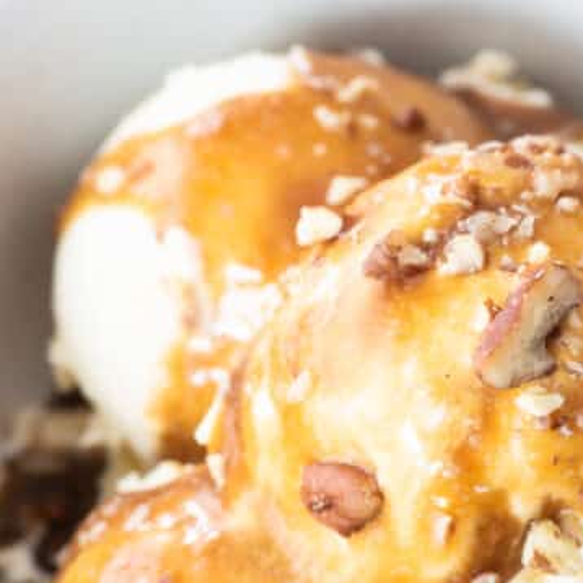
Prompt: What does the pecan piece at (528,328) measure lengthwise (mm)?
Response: 13 mm

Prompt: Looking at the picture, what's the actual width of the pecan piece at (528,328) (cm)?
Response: 0.7 cm

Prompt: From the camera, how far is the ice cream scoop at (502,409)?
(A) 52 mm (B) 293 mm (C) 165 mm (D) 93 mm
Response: (B)

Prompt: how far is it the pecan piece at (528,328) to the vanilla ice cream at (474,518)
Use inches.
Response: 0.8 in

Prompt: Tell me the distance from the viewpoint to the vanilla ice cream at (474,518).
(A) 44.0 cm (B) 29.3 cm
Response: (B)

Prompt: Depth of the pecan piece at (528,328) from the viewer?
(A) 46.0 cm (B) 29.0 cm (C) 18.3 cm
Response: (B)

